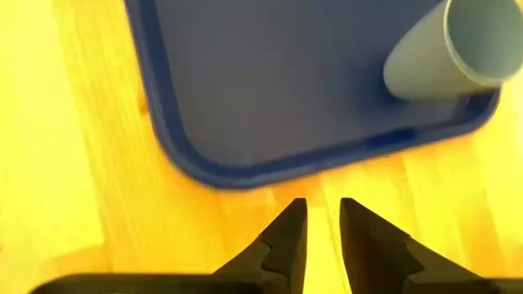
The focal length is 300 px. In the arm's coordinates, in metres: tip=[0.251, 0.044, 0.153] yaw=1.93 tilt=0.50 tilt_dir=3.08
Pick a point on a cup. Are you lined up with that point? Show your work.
Cup: pixel (484, 23)
Going straight down, the gripper lands at: (267, 197)
Gap right in the picture ≈ 0.168 m
Gap up in the picture ≈ 0.146 m
Picture right, in the arm's axes = (cos(yaw), sin(yaw)) = (cos(1.93), sin(1.93)) = (-0.352, 0.936)
Picture up, in the arm's axes = (-sin(yaw), cos(yaw)) = (-0.936, -0.352)
Move = gap right × picture right + gap up × picture up = 0.168 × (-0.352, 0.936) + 0.146 × (-0.936, -0.352) = (-0.196, 0.106) m
Target = tip + move = (0.251, 0.044) + (-0.196, 0.106) = (0.055, 0.150) m
Distance to move = √((-0.196)² + 0.106²) = 0.223 m
Lined up (within 0.02 m)? 0.223 ≥ 0.02, so no
